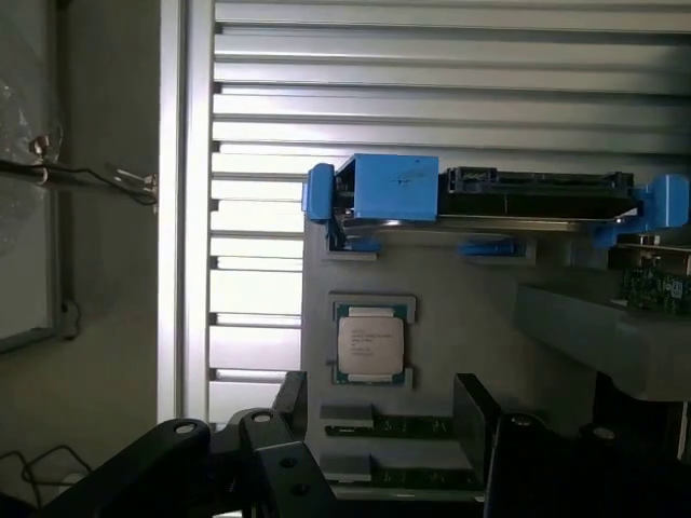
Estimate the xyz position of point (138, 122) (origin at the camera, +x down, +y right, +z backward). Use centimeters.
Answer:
(-36.0, -52.3, -107.2)

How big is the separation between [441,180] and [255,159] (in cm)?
18.4

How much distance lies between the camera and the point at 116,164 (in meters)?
1.080

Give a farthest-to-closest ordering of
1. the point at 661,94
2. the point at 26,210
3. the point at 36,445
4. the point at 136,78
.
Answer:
the point at 36,445 > the point at 136,78 > the point at 26,210 > the point at 661,94

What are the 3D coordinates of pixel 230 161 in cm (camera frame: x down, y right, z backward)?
(-7.1, -7.8, -29.1)

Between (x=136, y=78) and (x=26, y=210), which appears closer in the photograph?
(x=26, y=210)

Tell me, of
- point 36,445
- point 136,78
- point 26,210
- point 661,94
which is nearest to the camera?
point 661,94

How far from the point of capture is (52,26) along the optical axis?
103.2 cm

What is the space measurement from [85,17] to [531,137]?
1.232 m

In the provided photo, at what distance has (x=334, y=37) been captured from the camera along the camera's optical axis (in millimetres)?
285

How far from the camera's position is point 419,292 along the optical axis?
285 mm

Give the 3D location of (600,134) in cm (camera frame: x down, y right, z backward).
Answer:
(-8.8, 17.3, -28.4)

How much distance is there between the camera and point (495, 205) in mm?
136

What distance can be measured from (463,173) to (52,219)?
1.182m

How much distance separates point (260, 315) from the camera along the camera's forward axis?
29.7 cm

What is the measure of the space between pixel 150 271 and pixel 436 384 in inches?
39.48

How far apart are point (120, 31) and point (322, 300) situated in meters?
1.134

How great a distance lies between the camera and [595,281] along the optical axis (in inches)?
10.95

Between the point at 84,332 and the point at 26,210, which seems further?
the point at 84,332

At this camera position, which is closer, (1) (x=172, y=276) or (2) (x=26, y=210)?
(1) (x=172, y=276)

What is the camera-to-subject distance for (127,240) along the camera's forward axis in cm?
110.6

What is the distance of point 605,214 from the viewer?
13.7cm

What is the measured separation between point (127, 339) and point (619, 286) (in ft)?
3.797
